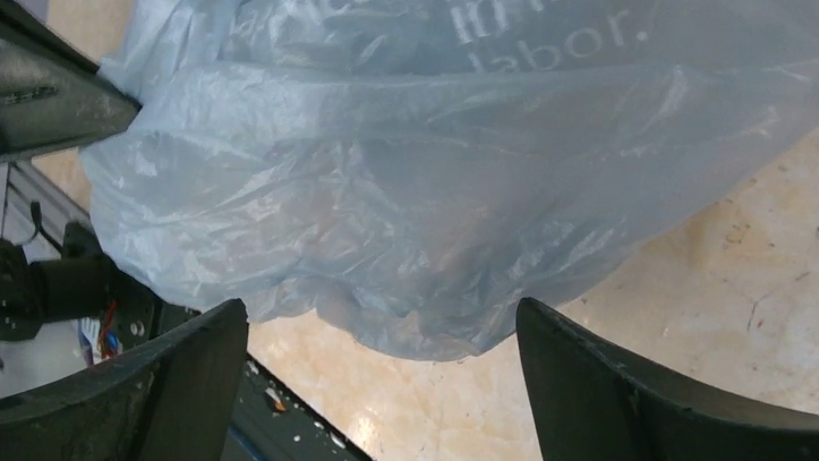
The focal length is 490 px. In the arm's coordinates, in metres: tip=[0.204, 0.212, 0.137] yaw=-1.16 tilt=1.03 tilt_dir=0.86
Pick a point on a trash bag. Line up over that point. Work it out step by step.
Trash bag: pixel (423, 134)
Going straight down, the gripper lands at: (416, 301)
Gap right in the image ≈ 0.011 m
Gap up in the image ≈ 0.053 m
Image right, in the arm's axes = (cos(yaw), sin(yaw)) = (cos(-1.16), sin(-1.16)) = (0.399, -0.917)
Image up, in the arm's axes = (-sin(yaw), cos(yaw)) = (0.917, 0.399)
Move = gap right × image right + gap up × image up = 0.011 × (0.399, -0.917) + 0.053 × (0.917, 0.399) = (0.053, 0.011) m
Goal = tip + move = (0.204, 0.212) + (0.053, 0.011) = (0.257, 0.223) m
Distance to move = √(0.053² + 0.011²) = 0.054 m
Lined up before the move (within 0.02 m)? 0.054 ≥ 0.02, so no
